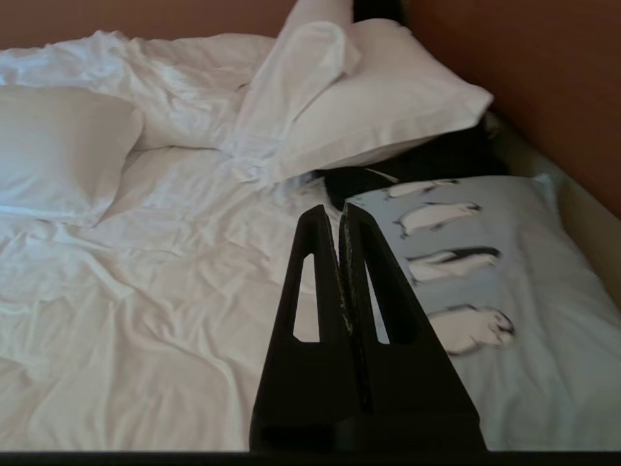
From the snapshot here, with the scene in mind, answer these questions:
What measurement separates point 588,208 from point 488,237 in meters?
0.311

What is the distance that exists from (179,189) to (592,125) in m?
0.850

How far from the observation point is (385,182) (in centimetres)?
91.8

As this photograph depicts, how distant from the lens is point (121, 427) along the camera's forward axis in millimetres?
527

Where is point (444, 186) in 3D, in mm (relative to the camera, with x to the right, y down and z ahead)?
(227, -79, 706)

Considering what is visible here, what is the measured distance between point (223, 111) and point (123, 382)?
756 mm

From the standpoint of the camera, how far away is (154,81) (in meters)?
1.178

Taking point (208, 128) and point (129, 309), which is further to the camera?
point (208, 128)

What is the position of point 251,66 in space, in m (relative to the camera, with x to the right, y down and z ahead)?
(-0.206, -0.586, 1.465)

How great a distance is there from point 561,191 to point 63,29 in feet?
7.982

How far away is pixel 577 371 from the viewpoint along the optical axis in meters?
0.430

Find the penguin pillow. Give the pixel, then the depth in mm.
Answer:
(526,310), 466 mm

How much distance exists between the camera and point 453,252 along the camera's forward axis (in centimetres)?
56.6

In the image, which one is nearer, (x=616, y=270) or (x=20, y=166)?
(x=616, y=270)

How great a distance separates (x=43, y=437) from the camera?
519 mm

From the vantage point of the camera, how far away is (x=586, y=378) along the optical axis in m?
0.426

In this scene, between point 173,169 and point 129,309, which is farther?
point 173,169

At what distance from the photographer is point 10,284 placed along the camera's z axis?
0.752 meters
